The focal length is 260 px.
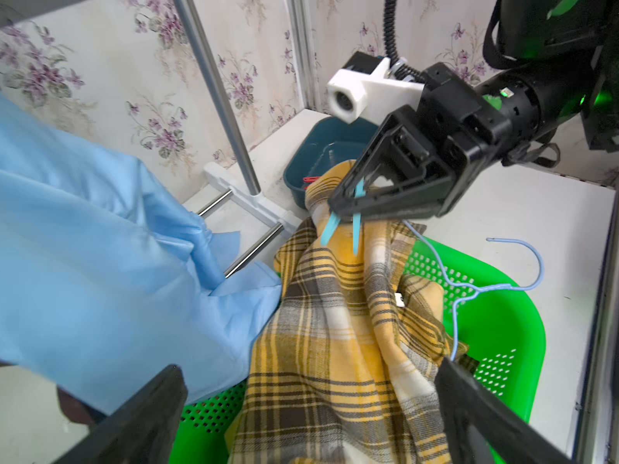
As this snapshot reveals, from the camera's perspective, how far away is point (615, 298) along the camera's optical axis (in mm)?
340

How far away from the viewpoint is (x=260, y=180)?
0.607 metres

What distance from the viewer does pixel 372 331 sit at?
26.2cm

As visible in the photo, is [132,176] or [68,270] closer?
[68,270]

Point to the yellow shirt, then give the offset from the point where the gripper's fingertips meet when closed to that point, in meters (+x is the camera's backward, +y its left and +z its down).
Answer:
[339,321], offset (-0.151, -0.027, 0.030)

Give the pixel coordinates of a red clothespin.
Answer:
(310, 179)

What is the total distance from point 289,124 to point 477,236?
21.48 inches

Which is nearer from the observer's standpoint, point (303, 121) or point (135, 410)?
point (135, 410)

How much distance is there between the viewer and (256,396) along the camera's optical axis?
0.778 ft

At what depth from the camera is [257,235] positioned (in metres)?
0.501

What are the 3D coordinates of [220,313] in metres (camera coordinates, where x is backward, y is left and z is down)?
(-0.295, 0.100, 0.085)

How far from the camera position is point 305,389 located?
0.789 feet

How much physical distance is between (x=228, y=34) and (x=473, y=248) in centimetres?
64.5

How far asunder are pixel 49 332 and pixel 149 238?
99 millimetres

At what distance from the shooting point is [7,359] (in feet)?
0.342

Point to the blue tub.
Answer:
(318, 148)

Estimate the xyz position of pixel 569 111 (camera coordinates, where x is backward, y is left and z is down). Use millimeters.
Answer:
(-179, -182, -79)

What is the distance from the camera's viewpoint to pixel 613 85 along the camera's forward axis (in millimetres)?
164

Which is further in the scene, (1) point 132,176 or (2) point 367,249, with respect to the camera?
(2) point 367,249

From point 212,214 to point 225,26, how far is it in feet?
1.267

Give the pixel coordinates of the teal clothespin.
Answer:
(356, 234)

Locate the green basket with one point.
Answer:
(506, 321)
